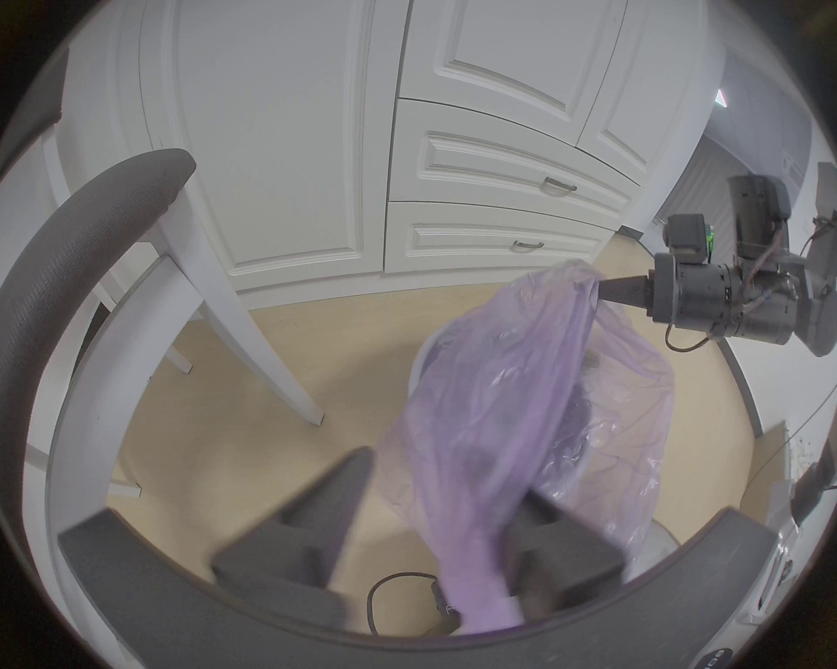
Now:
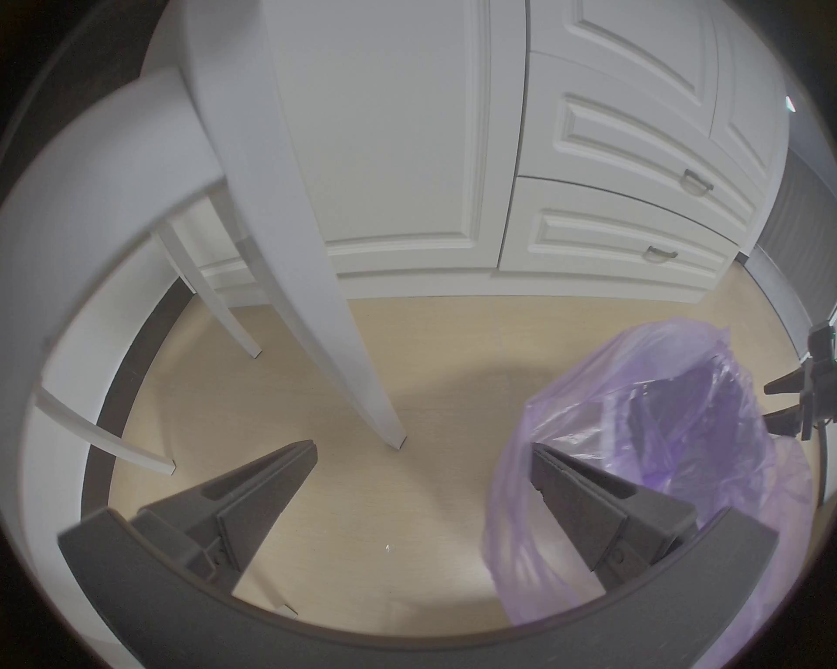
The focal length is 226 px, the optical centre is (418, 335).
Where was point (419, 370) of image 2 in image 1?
[327, 362]
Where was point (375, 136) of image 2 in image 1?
[272, 177]
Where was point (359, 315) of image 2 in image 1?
[273, 322]
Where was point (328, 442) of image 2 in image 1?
[264, 431]
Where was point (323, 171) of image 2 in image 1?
[231, 207]
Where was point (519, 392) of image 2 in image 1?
[407, 368]
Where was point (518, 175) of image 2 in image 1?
[389, 200]
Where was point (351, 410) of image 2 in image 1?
[277, 402]
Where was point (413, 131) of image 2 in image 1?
[302, 172]
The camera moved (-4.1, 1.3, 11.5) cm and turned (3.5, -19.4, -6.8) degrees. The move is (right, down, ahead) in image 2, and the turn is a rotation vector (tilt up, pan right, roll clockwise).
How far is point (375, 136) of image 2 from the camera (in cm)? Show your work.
Same point in image 1: (272, 177)
Lens distortion: too large to triangulate
Depth by eye ~ 24.6 cm
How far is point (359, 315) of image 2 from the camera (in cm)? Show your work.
Same point in image 1: (273, 322)
Lens distortion: too large to triangulate
Depth by eye ~ 48.7 cm
